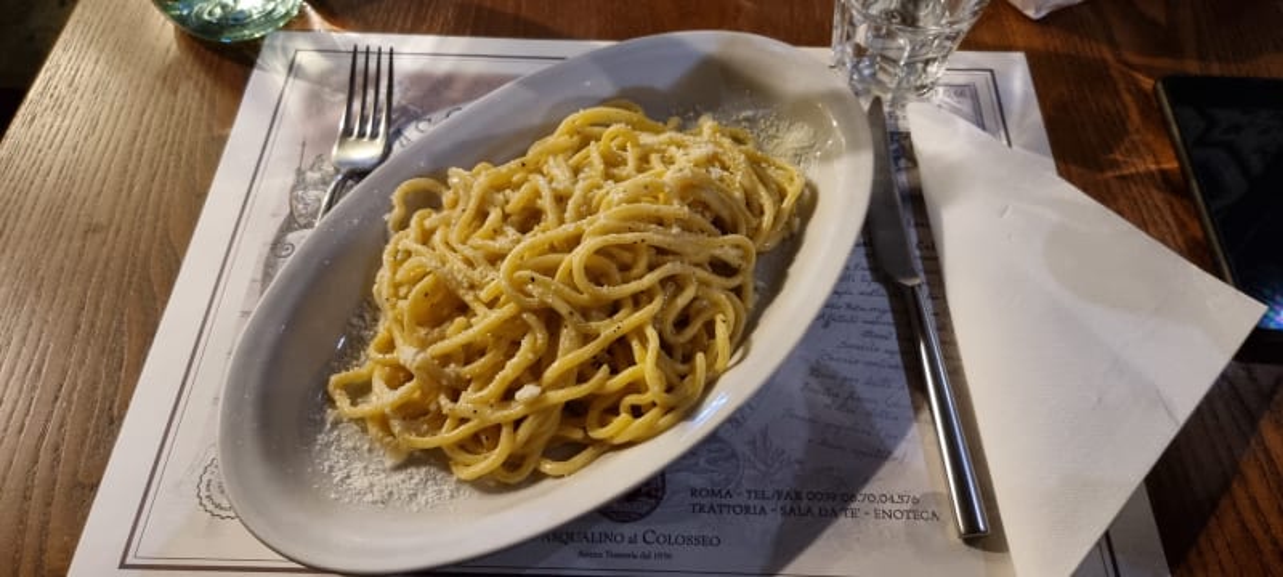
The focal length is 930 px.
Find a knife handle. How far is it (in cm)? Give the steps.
Pixel: (948, 420)
Endpoints: (913, 286), (974, 536)
Size in pixels = √((974 - 913)² + (536 - 286)²) = 257 px
Actual size ≈ 10.4 cm
Depth = focal length · actual size / size in pixels = 930 · 10.4 / 257 = 37.6 cm
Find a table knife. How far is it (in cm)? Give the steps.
Pixel: (922, 329)
Endpoints: (874, 98), (977, 534)
Size in pixels = √((977 - 874)² + (534 - 98)²) = 448 px
Actual size ≈ 19.7 cm
Depth = focal length · actual size / size in pixels = 930 · 19.7 / 448 = 40.9 cm
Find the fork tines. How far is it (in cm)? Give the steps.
Pixel: (369, 96)
Endpoints: (363, 137), (379, 47)
Size in pixels = √((379 - 363)² + (137 - 47)²) = 91 px
Actual size ≈ 4.9 cm
Depth = focal length · actual size / size in pixels = 930 · 4.9 / 91 = 50.1 cm
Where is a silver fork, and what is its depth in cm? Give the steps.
Pixel: (361, 125)
Endpoints: (318, 221), (388, 47)
Size in pixels = √((388 - 318)² + (221 - 47)²) = 188 px
Actual size ≈ 9.8 cm
Depth = focal length · actual size / size in pixels = 930 · 9.8 / 188 = 48.5 cm
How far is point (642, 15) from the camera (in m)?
0.564
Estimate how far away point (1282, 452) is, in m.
0.384
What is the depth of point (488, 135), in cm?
44.0
